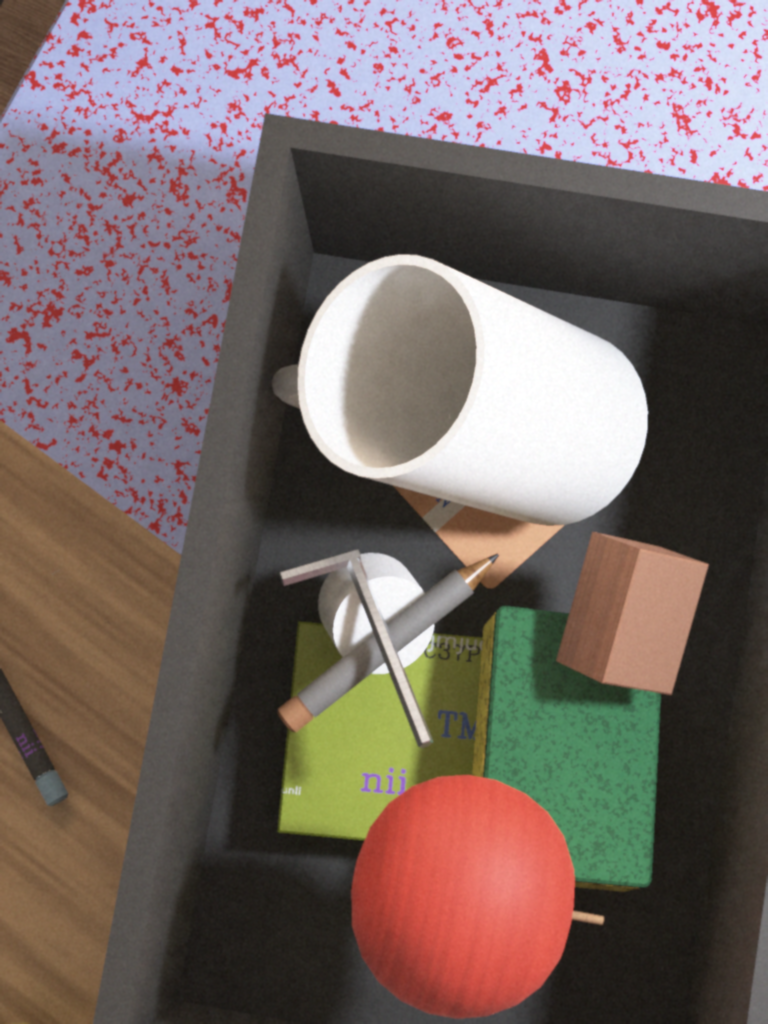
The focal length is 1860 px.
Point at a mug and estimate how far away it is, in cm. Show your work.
Location: (416, 377)
Endpoints: (421, 492), (512, 297)
Apparent size = √((512 - 421)² + (492 - 297)²) = 215 px
Actual size ≈ 6.8 cm
Distance from the camera = focal length × actual size / apparent size = 1860 × 6.8 / 215 = 58.8 cm
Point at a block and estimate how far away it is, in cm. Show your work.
Location: (631, 614)
Endpoints: (612, 684), (650, 545)
Apparent size = √((650 - 612)² + (684 - 545)²) = 144 px
Actual size ≈ 4.5 cm
Distance from the camera = focal length × actual size / apparent size = 1860 × 4.5 / 144 = 58.1 cm
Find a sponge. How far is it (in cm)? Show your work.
Location: (570, 747)
Endpoints: (475, 744), (657, 753)
Apparent size = √((657 - 475)² + (753 - 744)²) = 182 px
Actual size ≈ 6.1 cm
Distance from the camera = focal length × actual size / apparent size = 1860 × 6.1 / 182 = 62.3 cm
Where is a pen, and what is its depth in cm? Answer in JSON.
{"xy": [370, 650], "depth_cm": 61.6}
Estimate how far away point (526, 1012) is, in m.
0.661
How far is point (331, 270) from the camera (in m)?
0.703
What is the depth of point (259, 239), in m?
0.585
